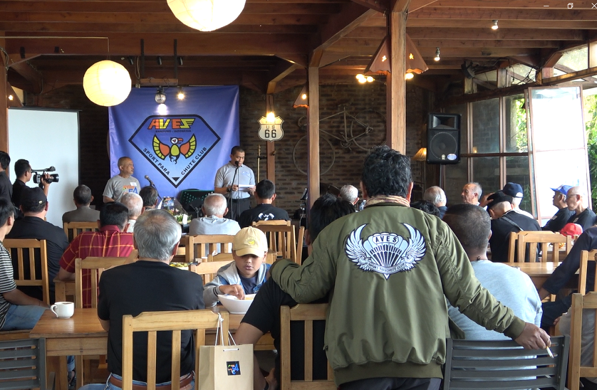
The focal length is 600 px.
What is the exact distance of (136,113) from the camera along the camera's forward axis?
9.41m

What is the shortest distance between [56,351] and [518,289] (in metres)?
1.76

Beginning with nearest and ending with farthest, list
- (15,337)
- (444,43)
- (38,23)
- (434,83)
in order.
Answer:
(15,337) → (38,23) → (444,43) → (434,83)

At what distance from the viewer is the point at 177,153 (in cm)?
958

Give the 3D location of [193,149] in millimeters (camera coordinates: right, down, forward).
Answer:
(-1677, -730, 9594)

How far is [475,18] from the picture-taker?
686cm

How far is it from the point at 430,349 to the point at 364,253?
36 cm

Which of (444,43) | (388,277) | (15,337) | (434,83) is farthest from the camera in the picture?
(434,83)

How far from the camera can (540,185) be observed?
28.4 feet

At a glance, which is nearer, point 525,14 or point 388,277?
point 388,277

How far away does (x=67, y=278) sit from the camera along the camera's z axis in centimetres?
350

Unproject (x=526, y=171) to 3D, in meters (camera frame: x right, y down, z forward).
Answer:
(3.49, -0.37, 9.22)

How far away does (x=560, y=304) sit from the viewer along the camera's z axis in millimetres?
3730

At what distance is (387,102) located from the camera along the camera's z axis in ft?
17.7

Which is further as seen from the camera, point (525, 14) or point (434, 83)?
point (434, 83)

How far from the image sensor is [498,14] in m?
6.96

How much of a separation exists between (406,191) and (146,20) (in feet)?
18.2

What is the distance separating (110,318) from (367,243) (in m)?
1.01

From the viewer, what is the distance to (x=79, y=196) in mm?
5512

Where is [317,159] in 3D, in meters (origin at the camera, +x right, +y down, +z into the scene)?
(0.25, -0.48, 8.11)

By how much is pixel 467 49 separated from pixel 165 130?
4.80 metres

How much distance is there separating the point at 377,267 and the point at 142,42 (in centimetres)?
632
